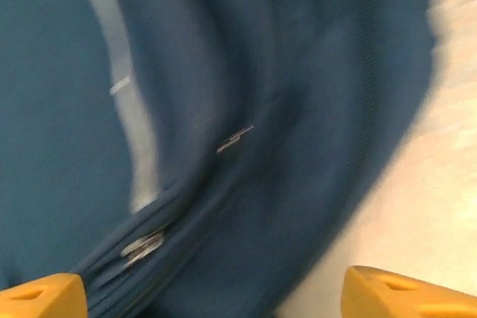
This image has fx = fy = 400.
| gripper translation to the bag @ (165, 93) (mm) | 18 left, 19 up and 84 forward |
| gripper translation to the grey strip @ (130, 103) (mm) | 35 left, 11 up and 95 forward |
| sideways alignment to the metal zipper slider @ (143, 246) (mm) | 26 left |
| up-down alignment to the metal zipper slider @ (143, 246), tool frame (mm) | 35 down |
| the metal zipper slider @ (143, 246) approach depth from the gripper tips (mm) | 55 |
